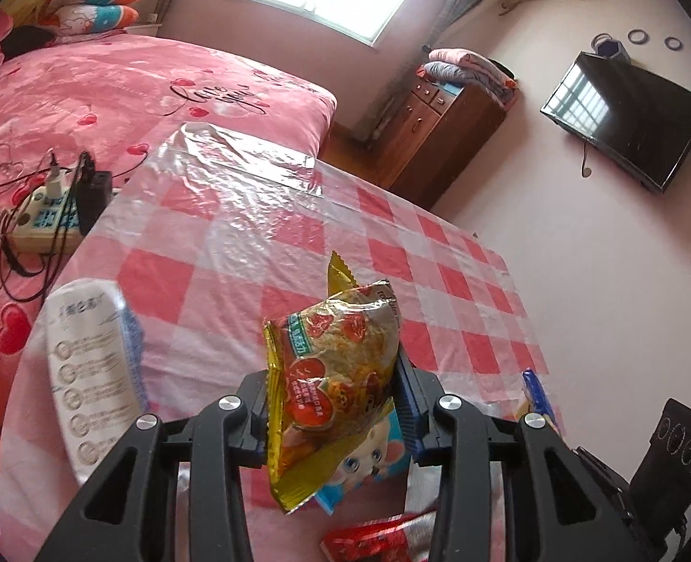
1. Could you check which is nearer to the camera, the spot at pixel (258,151) or the spot at pixel (282,225)?
The spot at pixel (282,225).
2. Looking at this photo, what's the depth of the spot at pixel (196,147)?
29.5 cm.
3. How far into the scene is the spot at pixel (306,421), counting from the camera?
7.6 cm.
4. I'm checking: the spot at pixel (370,107) further than 500 cm from the camera? Write 1 for yes and 0 for no.
0
5. Can you tell how far the spot at pixel (340,55) is from the camera?
186.3 cm.
